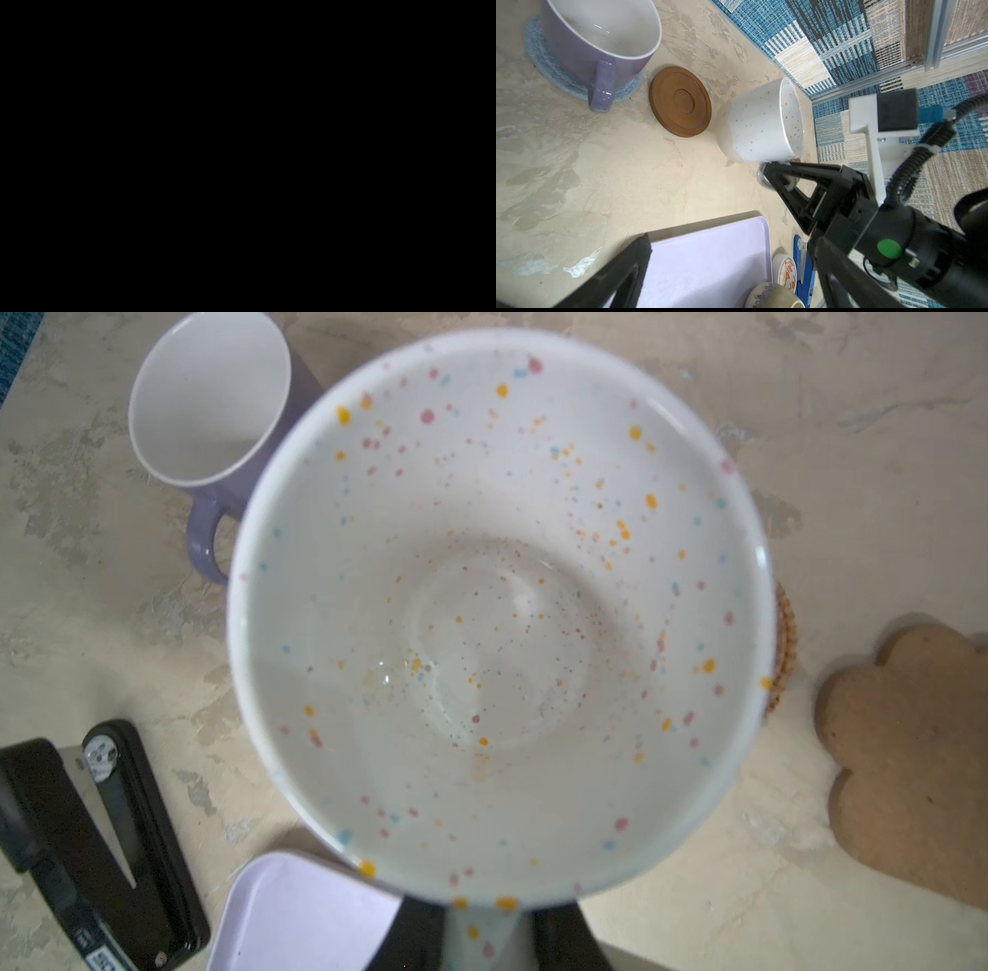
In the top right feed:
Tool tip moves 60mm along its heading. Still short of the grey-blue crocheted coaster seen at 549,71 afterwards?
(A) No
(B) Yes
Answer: (B) Yes
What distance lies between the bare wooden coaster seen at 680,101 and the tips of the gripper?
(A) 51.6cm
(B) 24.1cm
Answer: (B) 24.1cm
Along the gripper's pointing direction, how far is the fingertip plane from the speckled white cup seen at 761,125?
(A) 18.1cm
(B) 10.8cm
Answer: (B) 10.8cm
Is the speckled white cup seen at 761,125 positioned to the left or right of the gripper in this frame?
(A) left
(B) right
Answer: (B) right
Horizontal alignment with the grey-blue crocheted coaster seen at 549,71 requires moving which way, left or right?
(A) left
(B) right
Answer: (A) left
